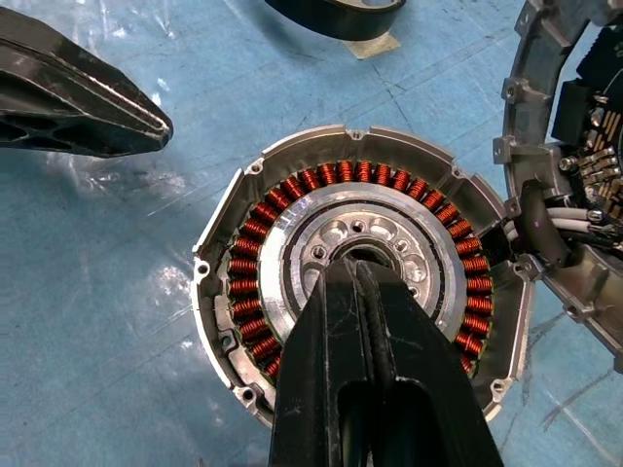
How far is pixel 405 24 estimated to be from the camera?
19.3cm

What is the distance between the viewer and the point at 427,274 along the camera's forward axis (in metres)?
0.112

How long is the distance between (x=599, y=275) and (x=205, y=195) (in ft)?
0.409

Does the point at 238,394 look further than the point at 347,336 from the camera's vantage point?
Yes

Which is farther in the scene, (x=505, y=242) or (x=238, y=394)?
(x=505, y=242)

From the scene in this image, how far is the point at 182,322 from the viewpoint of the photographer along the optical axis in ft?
0.424

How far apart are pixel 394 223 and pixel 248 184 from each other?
4.6cm

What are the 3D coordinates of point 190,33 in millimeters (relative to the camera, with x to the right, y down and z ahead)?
(-56, -96, 178)

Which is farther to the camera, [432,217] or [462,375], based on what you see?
[432,217]

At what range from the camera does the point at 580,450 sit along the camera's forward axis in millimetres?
125

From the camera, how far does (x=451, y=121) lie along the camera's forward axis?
0.171 m

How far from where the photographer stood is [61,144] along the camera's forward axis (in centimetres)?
10.8

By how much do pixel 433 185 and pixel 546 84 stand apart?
0.142 feet

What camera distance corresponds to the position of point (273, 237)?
4.48 inches

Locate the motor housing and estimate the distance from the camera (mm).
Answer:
[416, 269], 113 mm

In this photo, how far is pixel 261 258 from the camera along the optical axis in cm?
11.1

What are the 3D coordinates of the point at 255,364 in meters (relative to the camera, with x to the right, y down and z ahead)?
(-0.014, 0.034, 0.102)

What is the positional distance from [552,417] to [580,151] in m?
0.090
